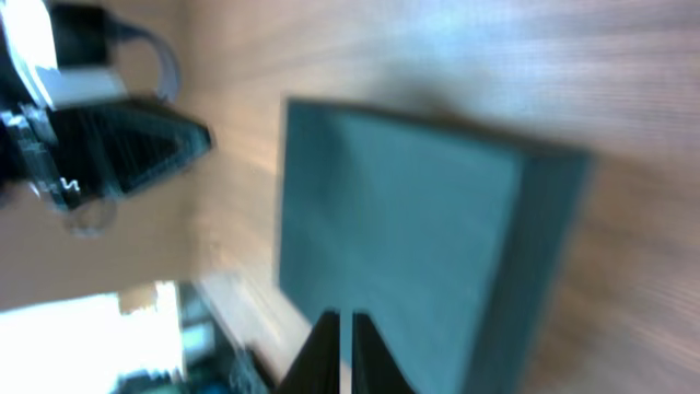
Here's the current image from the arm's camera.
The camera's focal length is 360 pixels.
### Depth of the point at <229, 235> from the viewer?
roughly 70.7 centimeters

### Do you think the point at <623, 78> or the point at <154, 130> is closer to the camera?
the point at <623, 78>

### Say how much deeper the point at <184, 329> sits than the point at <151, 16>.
roughly 124.0 centimeters

